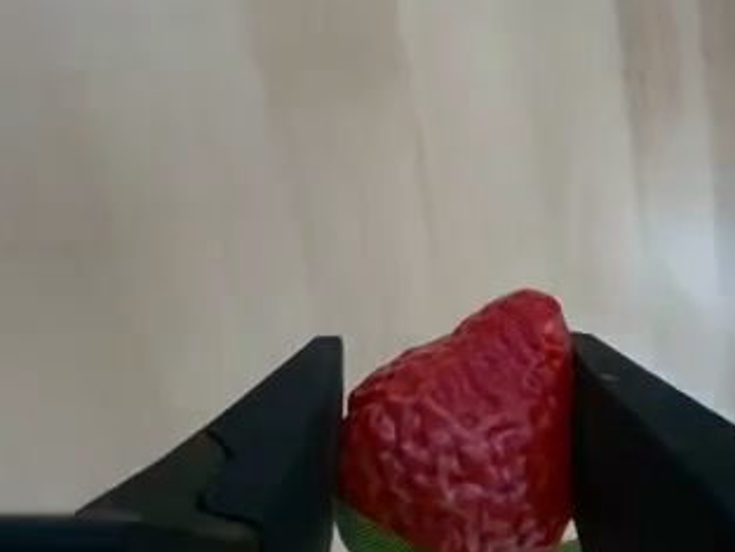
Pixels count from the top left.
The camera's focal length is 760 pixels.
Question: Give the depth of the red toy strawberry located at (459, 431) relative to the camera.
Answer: Maybe 8.9 centimetres.

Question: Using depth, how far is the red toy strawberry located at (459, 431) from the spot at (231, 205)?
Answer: 11.0 centimetres

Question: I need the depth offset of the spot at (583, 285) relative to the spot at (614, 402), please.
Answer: Around 17.0 centimetres, I think.

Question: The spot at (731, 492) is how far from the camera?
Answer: The spot at (731, 492) sits about 6.3 centimetres away.

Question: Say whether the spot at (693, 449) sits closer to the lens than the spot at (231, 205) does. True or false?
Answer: True.

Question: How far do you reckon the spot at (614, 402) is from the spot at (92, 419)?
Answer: Just about 13.0 centimetres.

